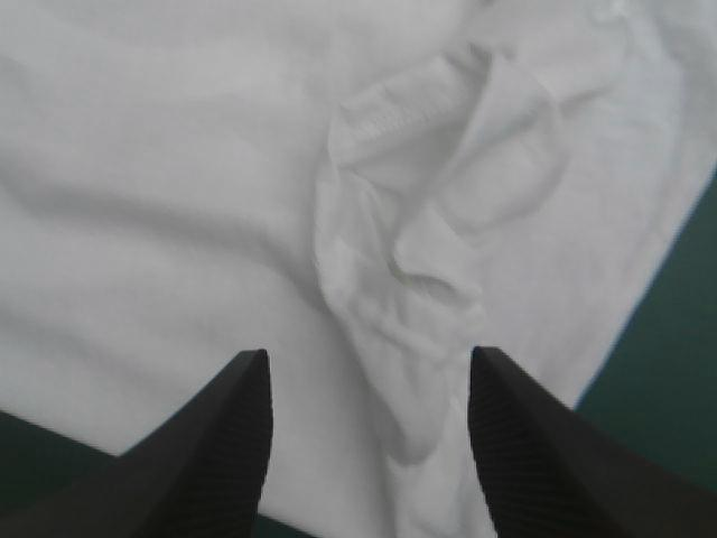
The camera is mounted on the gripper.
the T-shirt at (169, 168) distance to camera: 0.22 meters.
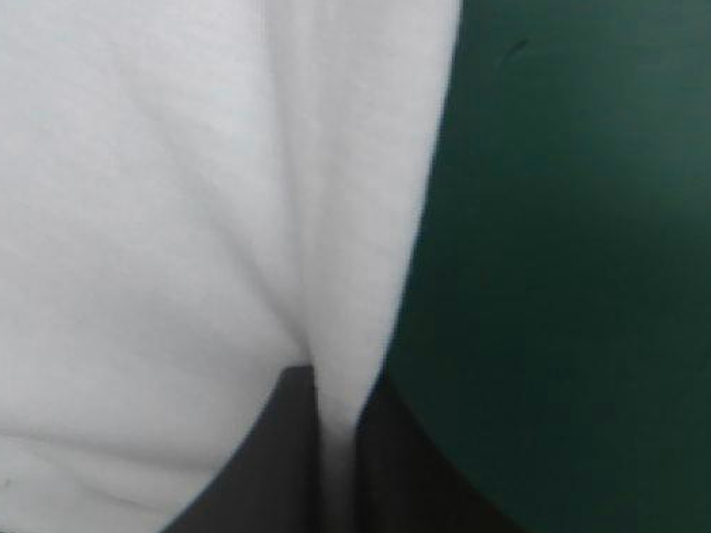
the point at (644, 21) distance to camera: 0.12 meters.
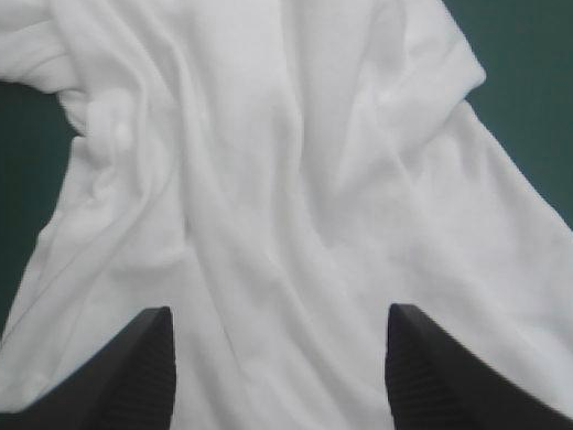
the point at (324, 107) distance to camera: 0.26 meters.
